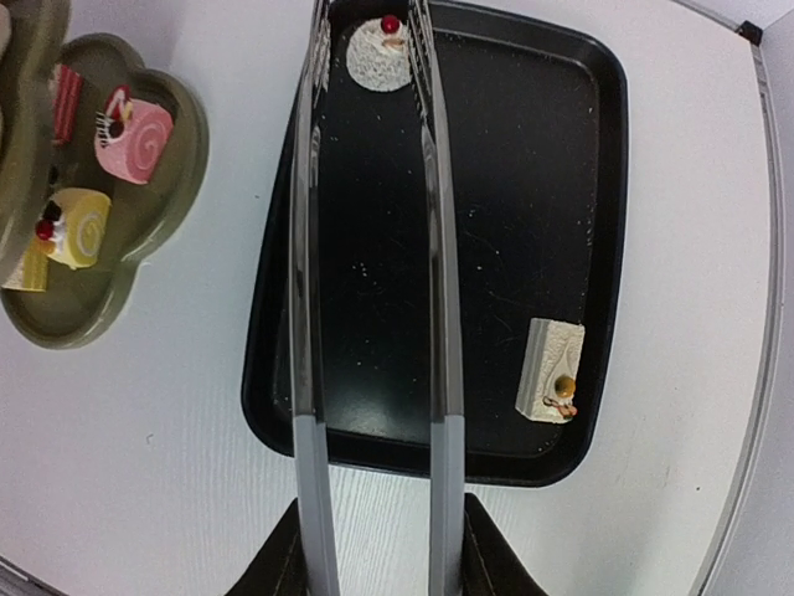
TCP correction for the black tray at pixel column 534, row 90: 5 inches to the right / 4 inches up
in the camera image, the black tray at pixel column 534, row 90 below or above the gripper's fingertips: above
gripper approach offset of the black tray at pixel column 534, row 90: 11 inches
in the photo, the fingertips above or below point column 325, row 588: above
